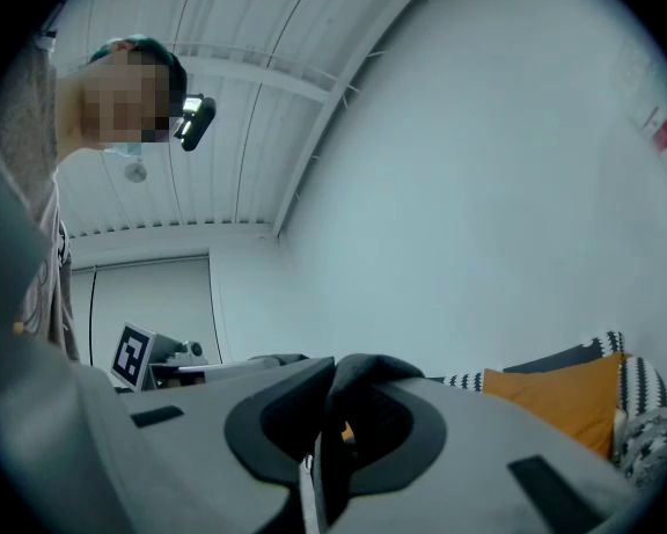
Query: Less than 0.6m between the lens and pixel 361,174?
Result: nope
Query: Estimate the distance between the camera and pixel 470,154.
Result: Estimated at 0.60m.
Query: Judge whether pixel 324,139 lies more than 3m away from the camera.
Result: nope
